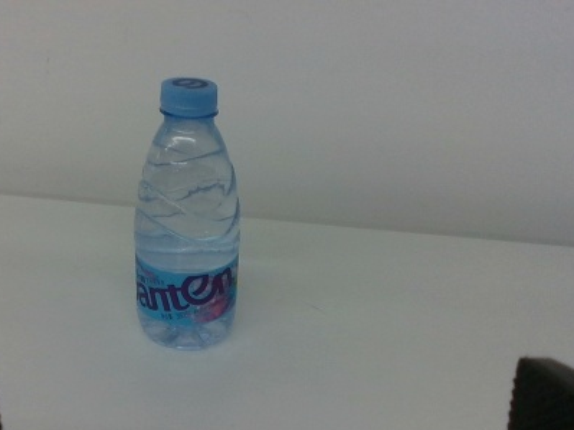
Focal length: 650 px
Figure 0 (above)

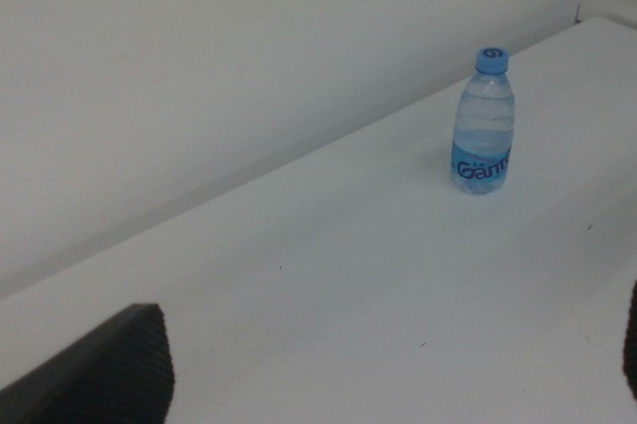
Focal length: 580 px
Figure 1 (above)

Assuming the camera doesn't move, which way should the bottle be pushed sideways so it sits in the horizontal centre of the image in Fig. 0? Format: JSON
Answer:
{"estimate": "right"}
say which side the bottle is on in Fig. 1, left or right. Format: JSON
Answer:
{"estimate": "right"}
